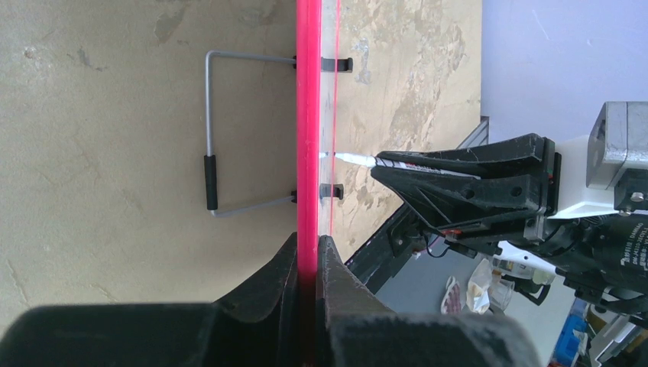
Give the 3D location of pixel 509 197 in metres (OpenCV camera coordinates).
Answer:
(0.124, 0.008, 0.225)

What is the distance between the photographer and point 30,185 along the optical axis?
0.221 meters

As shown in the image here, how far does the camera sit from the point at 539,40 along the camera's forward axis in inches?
23.28

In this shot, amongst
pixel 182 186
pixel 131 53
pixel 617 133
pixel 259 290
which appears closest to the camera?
pixel 259 290

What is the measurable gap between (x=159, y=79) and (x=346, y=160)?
16.5 centimetres

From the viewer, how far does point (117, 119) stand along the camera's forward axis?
9.69 inches

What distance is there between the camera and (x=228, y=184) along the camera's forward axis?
328 millimetres

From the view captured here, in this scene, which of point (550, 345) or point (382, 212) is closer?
point (382, 212)

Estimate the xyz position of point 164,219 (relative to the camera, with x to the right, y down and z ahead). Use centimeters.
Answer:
(-14.7, 2.9, 29.1)

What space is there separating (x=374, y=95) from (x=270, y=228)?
23.0 cm

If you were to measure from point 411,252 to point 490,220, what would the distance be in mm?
412

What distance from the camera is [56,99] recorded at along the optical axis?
218 mm

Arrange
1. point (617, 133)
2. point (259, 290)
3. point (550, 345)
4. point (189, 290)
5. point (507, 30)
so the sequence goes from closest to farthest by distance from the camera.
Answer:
point (259, 290) < point (617, 133) < point (189, 290) < point (507, 30) < point (550, 345)

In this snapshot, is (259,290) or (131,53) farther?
(131,53)

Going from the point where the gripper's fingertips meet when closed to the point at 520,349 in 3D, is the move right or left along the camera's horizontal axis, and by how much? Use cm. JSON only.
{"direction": "right", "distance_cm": 2.7}

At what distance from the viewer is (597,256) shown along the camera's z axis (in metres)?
0.249

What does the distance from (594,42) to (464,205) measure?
50.2 centimetres

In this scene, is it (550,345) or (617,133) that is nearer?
(617,133)

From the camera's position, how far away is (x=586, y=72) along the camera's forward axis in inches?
22.53

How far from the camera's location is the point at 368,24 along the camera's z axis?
1.346ft

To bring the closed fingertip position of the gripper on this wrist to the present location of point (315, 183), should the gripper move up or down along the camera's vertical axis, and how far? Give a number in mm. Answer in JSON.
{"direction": "up", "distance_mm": 25}

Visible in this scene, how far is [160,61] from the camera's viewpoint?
0.256 m

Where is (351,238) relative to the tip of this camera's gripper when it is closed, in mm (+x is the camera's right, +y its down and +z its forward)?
(43, 55, 356)

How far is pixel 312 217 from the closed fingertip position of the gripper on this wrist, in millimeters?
54

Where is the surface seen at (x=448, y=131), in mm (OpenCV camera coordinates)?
(233, -108, 640)

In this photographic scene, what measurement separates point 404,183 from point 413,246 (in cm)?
39.8

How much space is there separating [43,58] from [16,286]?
0.158m
